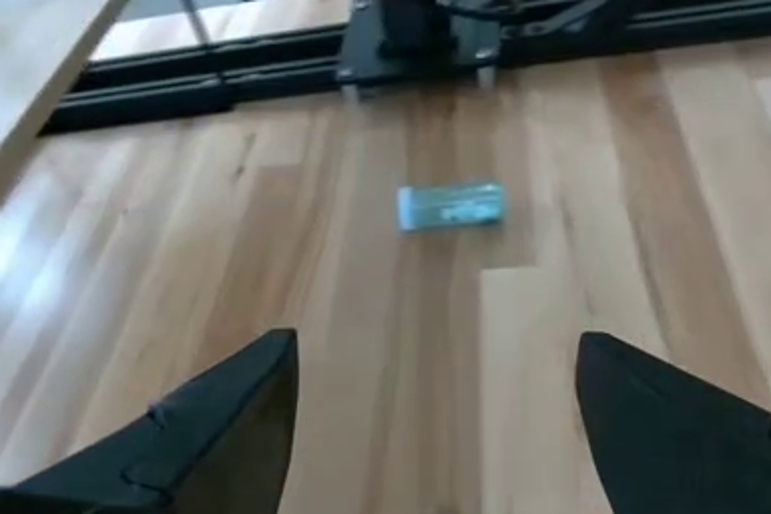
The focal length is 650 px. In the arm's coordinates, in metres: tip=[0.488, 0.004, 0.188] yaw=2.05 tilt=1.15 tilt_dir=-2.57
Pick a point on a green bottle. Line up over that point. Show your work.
Green bottle: at (450, 203)
Going straight down, the gripper lands: below the image
Error right in the image ≈ -0.011 m
Error up in the image ≈ 0.240 m
Image right, in the arm's axes = (cos(yaw), sin(yaw)) = (cos(2.05), sin(2.05)) = (-0.461, 0.887)
Image up, in the arm's axes = (-sin(yaw), cos(yaw)) = (-0.887, -0.461)
Move = error right * image right + error up * image up = -0.011 * (-0.461, 0.887) + 0.240 * (-0.887, -0.461) = (-0.208, -0.120) m
Target = tip + move = (0.488, 0.004) + (-0.208, -0.120) = (0.280, -0.116) m
Length of the move = sqrt((-0.208)^2 + (-0.120)^2) = 0.240 m
Lined up before the move (within 0.02 m)? 0.240 >= 0.02, so no
